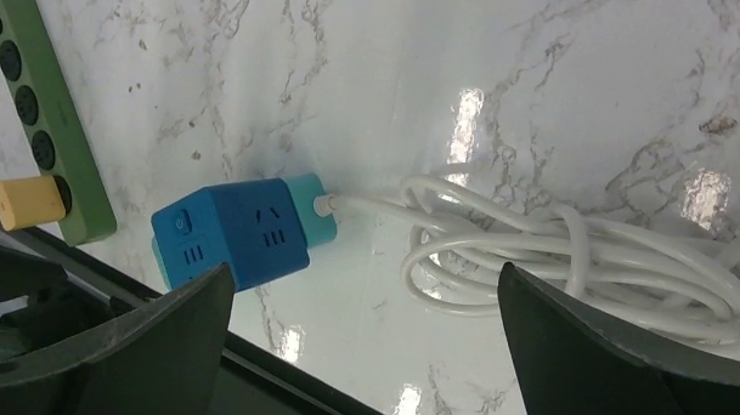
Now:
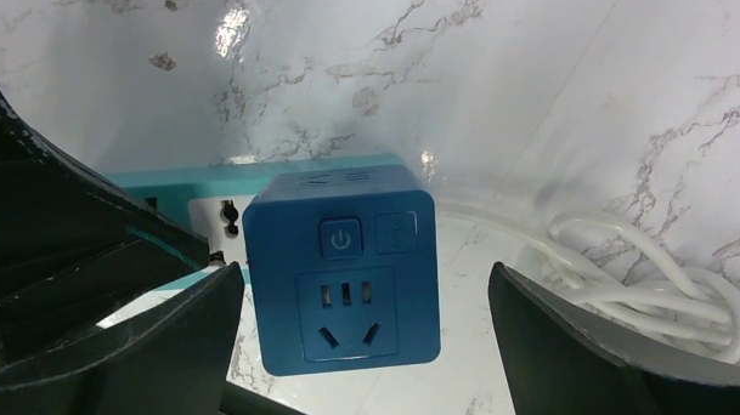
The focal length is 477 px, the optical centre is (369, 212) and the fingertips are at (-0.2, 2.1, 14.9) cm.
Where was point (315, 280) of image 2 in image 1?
[180, 249]
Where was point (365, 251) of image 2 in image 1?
[193, 228]
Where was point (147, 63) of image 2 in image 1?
[191, 159]
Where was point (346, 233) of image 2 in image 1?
[180, 219]
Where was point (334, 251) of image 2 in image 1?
[179, 230]
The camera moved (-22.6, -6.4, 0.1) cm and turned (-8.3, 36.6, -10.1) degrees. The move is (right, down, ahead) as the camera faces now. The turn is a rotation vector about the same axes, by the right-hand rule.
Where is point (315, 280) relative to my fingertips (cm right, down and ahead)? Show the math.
Same point in image 1: (180, 249)
Lens distortion: small
Corrected for the turn = (180, 249) rotated by (8.3, -36.6, 10.1) degrees = (-403, 76)
Disparity in x = -403 - 315 = -718 px
Pixels from centre = -403 - 369 = -772 px
Depth = (focal length * move right - pixels from centre * move ahead) / disparity = (477 * (-22.6) - (-772) * 0.1) / (-718) = (-10780.2 - (-77.2)) / (-718) = -10703 / (-718) = 14.9 cm
Right of the camera = (x - centre x) * depth / focal length = (315 - 369) * 14.9 / 477 = -1.7 cm
Down from the camera = (y - centre y) * depth / focal length = (280 - 212) * 14.9 / 477 = 2.1 cm
From the fingertips = (right, down, depth) - fingertips = (-1.7, 2.1, 14.9) - (-0.2, 2.1, 14.9) = (-1.5, 0.0, 0.0) cm
If I closed now, would that point be between the fingertips? yes
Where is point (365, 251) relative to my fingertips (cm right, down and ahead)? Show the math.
Same point in image 1: (193, 228)
Lens distortion: small
Corrected for the turn = (193, 228) rotated by (8.3, -36.6, 10.1) degrees = (-360, 46)
Disparity in x = -360 - 365 = -725 px
Pixels from centre = -360 - 369 = -729 px
Depth = (focal length * move right - pixels from centre * move ahead) / disparity = (477 * (-22.6) - (-729) * 0.1) / (-725) = (-10780.2 - (-72.9)) / (-725) = -10707.3 / (-725) = 14.8 cm
Right of the camera = (x - centre x) * depth / focal length = (365 - 369) * 14.8 / 477 = -0.1 cm
Down from the camera = (y - centre y) * depth / focal length = (251 - 212) * 14.8 / 477 = 1.2 cm
From the fingertips = (right, down, depth) - fingertips = (-0.1, 1.2, 14.8) - (-0.2, 2.1, 14.9) = (0.1, -0.9, -0.1) cm
If I closed now, would that point be between the fingertips? maybe
